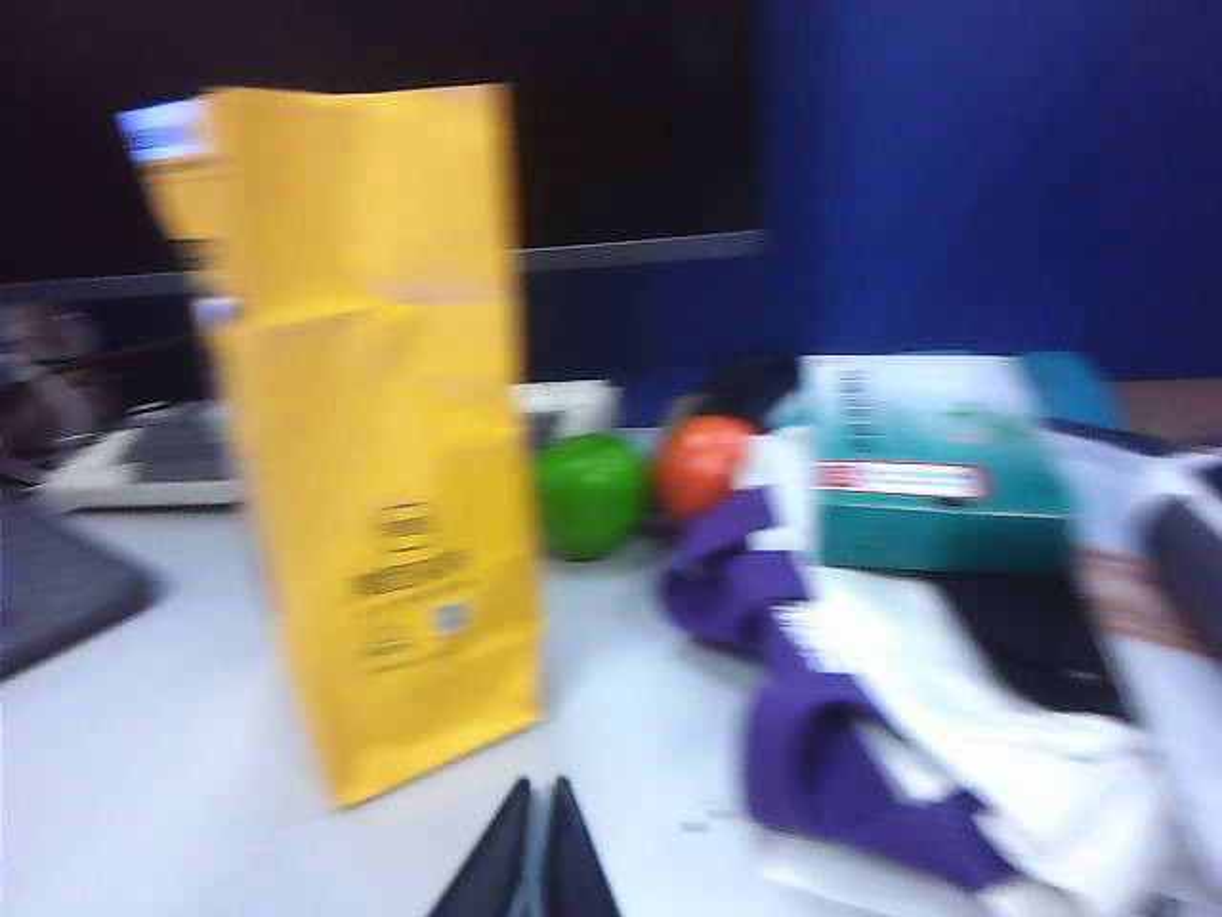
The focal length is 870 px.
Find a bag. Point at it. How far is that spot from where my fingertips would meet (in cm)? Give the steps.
Where the fingertips would meet: pixel (540, 794), depth ≈ 9.6 cm
Bag: pixel (380, 421), depth ≈ 32.7 cm
Ahead = object depth - fingertip depth = 32.7 - 9.6 = 23.1 cm
Right of the fingertips ≈ -8.2 cm
Down from the fingertips ≈ -5.0 cm
Distance = √(ahead² + right² + down²) = √(23.1² + (-8.2)² + (-5.0)²) = 25.0 cm
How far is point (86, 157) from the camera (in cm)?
61.7
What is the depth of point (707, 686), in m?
0.428
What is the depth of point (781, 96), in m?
0.635
